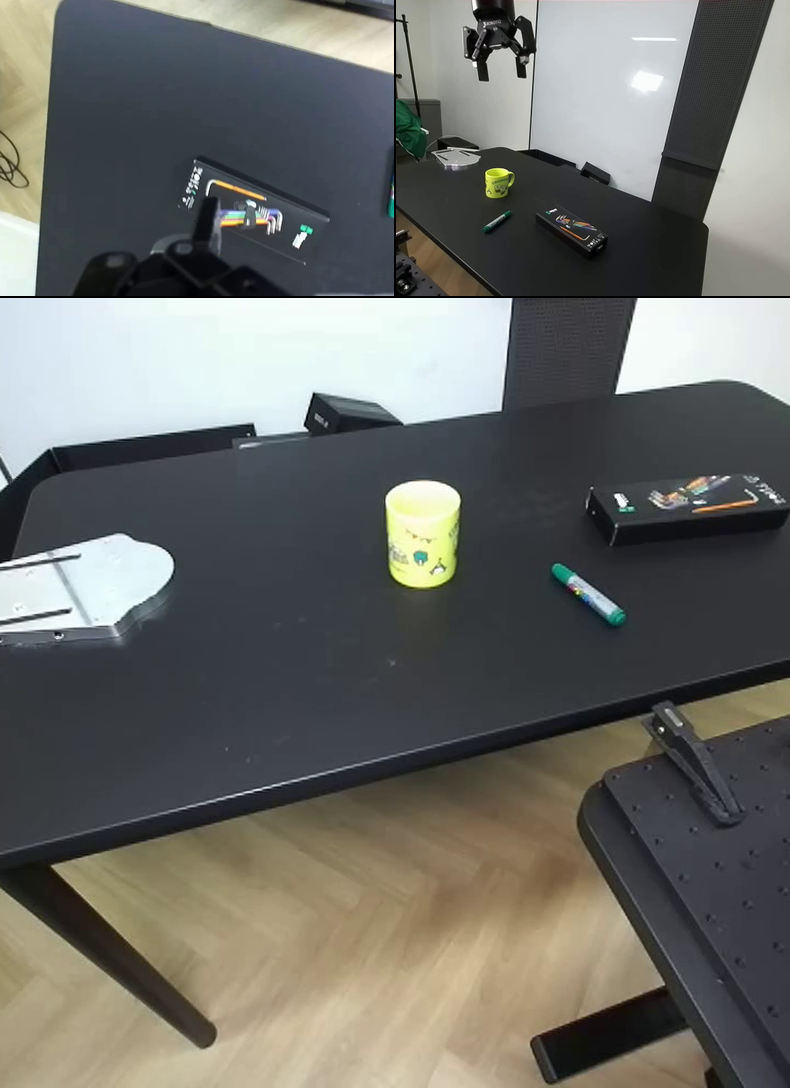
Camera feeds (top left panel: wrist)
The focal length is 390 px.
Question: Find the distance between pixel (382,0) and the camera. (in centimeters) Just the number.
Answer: 50.8

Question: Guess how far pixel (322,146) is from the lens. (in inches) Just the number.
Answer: 23.9

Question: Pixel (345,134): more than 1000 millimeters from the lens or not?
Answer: nope

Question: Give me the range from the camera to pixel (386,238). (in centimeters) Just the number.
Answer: 60.9

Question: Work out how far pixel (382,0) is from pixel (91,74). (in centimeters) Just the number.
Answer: 47.6

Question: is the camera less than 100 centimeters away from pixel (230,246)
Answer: yep

